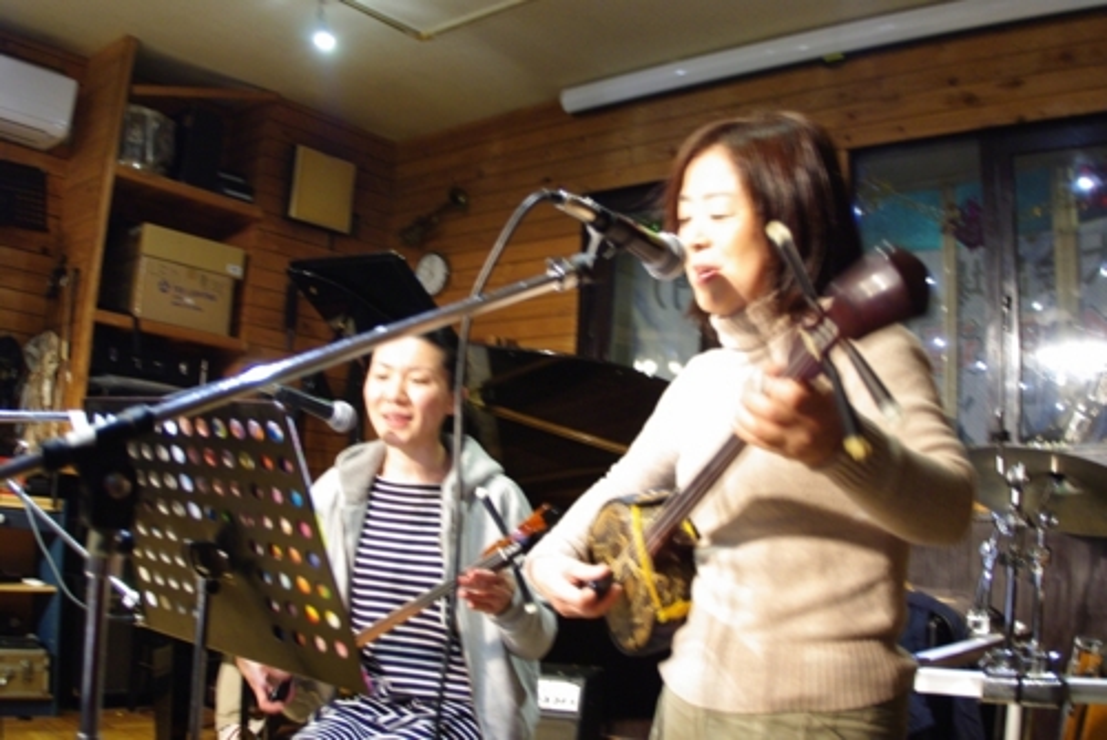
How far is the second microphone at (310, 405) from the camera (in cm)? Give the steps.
Edges: (273, 386), (353, 428)
Real size across the view ≈ 15.5 cm
Size in the image = √((353 - 273)² + (428 - 386)²) = 90 px
Focal length ≈ 1050 px
Depth = focal length · real size / size in the image = 1050 · 15.5 / 90 = 180.8 cm
